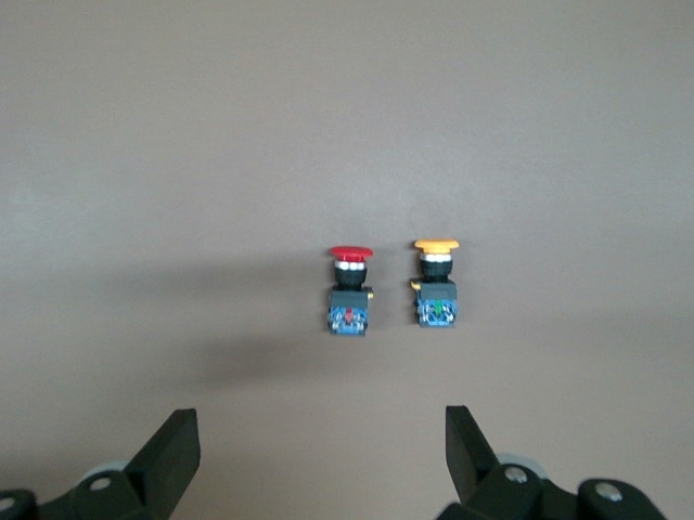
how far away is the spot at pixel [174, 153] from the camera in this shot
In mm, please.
approx. 382 mm

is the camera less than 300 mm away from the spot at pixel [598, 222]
no

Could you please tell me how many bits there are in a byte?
Eight bits

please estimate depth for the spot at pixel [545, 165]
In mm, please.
approx. 387 mm

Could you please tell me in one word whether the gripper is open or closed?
Open

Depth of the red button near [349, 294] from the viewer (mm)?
approx. 365 mm

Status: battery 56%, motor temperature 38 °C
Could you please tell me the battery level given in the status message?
56%

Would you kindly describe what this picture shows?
Two push-button switches, one with a red cap and one with a yellow-orange cap, lie on a plain grey surface in front of a pair of black gripper fingers.

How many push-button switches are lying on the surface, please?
Two push-button switches

